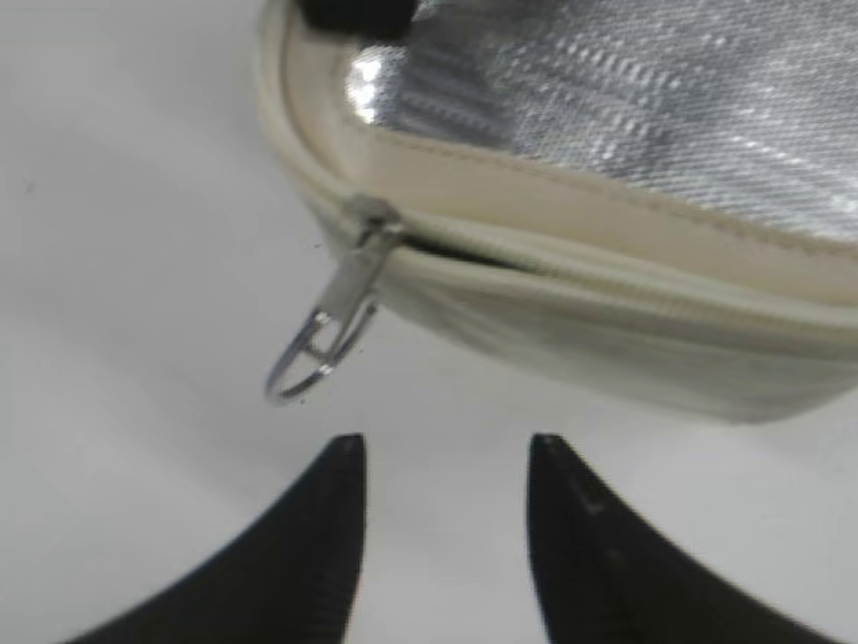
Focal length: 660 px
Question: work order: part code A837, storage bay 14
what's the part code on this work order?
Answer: it's A837

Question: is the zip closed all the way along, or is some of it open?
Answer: partly open near the pull

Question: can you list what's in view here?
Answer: a cream pouch with a shiny silver panel and a metal zip pull, a white surface, two dark gripper fingers, and something black at the top edge.

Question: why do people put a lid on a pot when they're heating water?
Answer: a lid traps heat and steam, so the water boils faster and uses less energy.

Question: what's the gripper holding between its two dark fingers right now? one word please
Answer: nothing

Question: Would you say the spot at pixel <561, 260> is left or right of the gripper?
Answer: Right

